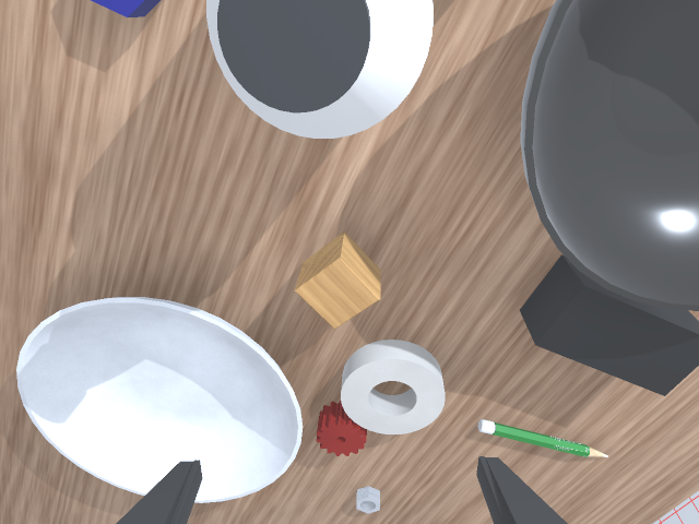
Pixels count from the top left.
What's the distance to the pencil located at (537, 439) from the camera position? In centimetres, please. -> The pencil located at (537, 439) sits about 33.0 centimetres away.
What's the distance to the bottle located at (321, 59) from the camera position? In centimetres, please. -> The bottle located at (321, 59) sits about 9.1 centimetres away.
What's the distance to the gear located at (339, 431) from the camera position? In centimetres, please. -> The gear located at (339, 431) sits about 32.0 centimetres away.
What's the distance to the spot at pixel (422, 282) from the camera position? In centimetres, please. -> The spot at pixel (422, 282) sits about 28.0 centimetres away.
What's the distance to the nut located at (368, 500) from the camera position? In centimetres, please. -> The nut located at (368, 500) sits about 37.2 centimetres away.
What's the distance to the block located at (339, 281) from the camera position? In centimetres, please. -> The block located at (339, 281) sits about 24.3 centimetres away.
